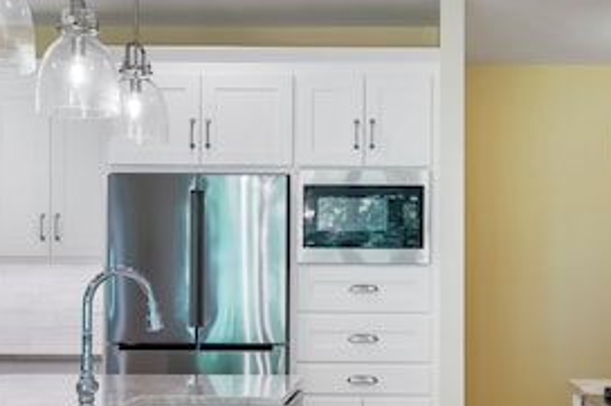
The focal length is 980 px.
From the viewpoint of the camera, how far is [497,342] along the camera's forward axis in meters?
6.43

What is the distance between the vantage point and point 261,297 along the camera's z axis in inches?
191

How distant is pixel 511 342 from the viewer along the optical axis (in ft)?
21.1

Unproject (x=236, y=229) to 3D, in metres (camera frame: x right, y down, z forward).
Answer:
(-0.33, 0.14, 4.89)

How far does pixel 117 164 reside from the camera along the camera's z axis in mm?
5109

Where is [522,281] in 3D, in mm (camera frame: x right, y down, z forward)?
(1450, 525, 6441)

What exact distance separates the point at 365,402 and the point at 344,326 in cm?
40

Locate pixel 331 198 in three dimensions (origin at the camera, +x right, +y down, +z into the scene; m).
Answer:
(0.13, -0.02, 4.99)

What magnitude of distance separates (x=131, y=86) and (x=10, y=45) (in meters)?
1.01

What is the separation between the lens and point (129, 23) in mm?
5626

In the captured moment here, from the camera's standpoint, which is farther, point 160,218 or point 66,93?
point 160,218

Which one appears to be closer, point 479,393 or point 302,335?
point 302,335

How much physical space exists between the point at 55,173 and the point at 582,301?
11.3ft

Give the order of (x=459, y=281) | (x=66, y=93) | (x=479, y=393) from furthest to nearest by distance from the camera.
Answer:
(x=479, y=393) → (x=459, y=281) → (x=66, y=93)

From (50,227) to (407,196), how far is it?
1.89 meters

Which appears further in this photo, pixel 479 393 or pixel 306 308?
pixel 479 393

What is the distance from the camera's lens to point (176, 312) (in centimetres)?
485

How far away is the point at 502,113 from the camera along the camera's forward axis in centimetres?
651

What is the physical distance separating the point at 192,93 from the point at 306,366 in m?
1.52

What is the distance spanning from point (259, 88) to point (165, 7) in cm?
70

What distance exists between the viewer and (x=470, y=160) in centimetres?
651

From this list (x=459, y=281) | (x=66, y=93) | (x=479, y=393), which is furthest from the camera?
(x=479, y=393)

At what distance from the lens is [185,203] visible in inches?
194
